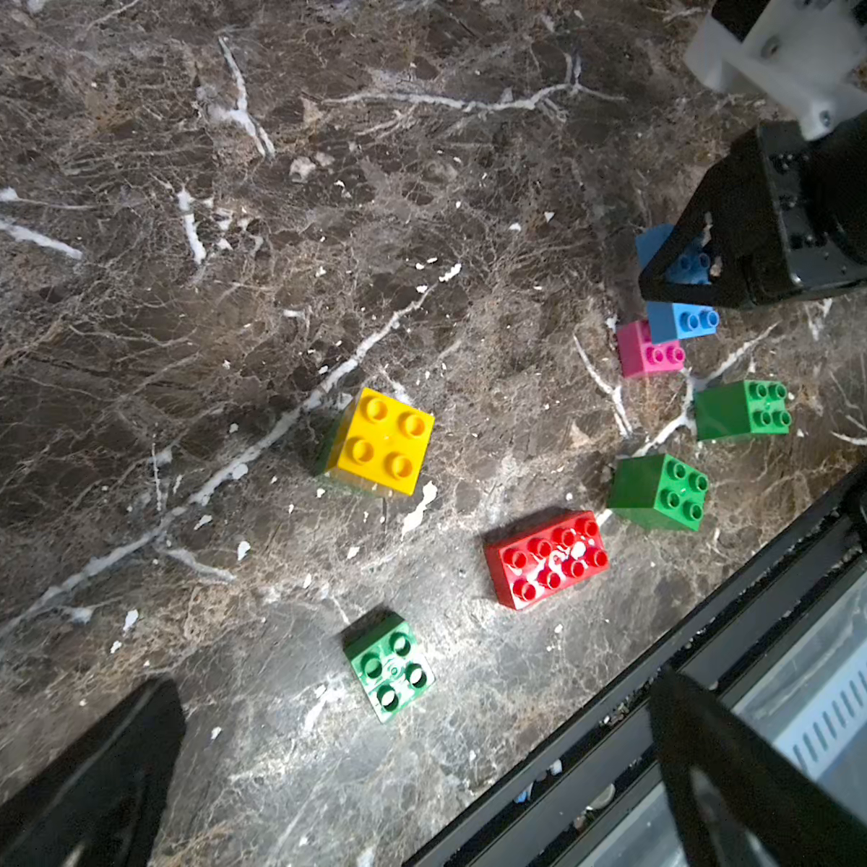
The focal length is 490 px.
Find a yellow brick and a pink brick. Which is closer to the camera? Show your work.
Yellow brick: pixel (379, 446), depth ≈ 18.5 cm
Pink brick: pixel (644, 356), depth ≈ 30.5 cm
Depths: 18.5 < 30.5
Closer: yellow brick
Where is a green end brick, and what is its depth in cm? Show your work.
Position in the image: (384, 657)
Endpoints: (361, 682), (419, 652)
Size in the image = sqrt((419 - 361)^2 + (682 - 652)^2) = 65 px
Actual size ≈ 3.0 cm
Depth = focal length * actual size / size in the image = 490 * 3.0 / 65 = 22.6 cm
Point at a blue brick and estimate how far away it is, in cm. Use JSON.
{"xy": [673, 320], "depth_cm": 27.9}
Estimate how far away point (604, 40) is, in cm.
36.7
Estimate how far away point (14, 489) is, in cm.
21.4
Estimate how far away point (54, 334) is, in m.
0.23
